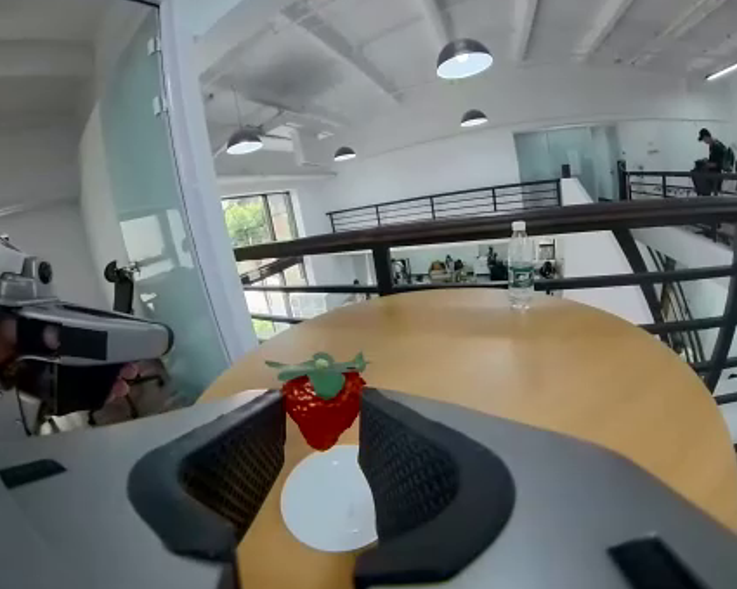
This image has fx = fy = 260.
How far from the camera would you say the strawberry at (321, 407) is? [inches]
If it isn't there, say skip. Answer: Approx. 4.2 inches
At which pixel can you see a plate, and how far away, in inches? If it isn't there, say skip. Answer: (330, 499), 11.7 inches
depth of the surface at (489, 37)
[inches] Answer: Approx. 124.6 inches
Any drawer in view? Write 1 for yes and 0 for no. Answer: 0
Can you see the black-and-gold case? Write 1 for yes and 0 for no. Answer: 0
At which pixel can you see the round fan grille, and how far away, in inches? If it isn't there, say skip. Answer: skip
